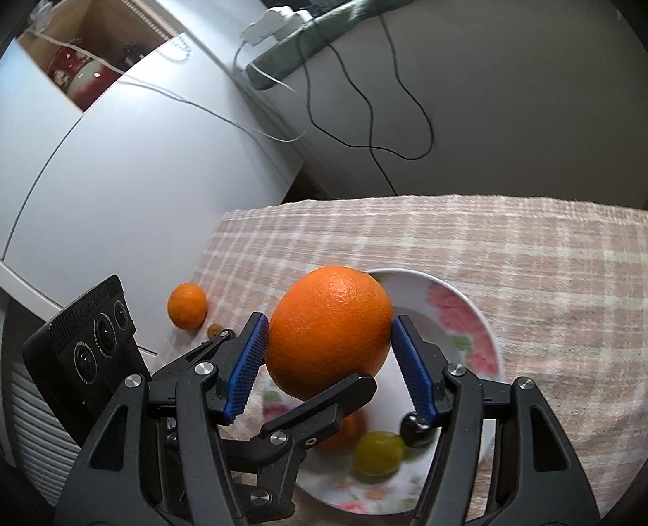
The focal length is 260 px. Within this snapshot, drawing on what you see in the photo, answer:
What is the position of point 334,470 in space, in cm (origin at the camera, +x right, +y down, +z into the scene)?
(0.7, 16.2, 14.9)

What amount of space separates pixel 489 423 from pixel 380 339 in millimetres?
82

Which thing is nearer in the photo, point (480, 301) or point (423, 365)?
point (423, 365)

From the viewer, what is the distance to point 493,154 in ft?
1.305

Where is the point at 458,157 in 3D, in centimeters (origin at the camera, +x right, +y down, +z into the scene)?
(28.6, -22.3, 45.5)

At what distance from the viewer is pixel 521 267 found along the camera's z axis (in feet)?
0.489

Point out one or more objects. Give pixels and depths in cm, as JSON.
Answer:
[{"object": "floral plate", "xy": [487, 337], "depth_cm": 11.9}]

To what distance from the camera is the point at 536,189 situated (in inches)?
15.52

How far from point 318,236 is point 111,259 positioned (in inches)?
15.24

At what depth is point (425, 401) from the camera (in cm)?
6.8

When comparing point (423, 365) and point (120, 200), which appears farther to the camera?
point (120, 200)

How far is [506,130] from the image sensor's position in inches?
13.14

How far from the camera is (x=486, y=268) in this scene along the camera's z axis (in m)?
0.168

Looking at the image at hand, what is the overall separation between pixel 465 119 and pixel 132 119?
2.099ft

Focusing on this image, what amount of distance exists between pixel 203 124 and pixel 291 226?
354mm

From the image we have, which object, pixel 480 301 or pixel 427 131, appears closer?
pixel 480 301

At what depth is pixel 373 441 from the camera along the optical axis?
0.125m

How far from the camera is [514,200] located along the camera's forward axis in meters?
0.174
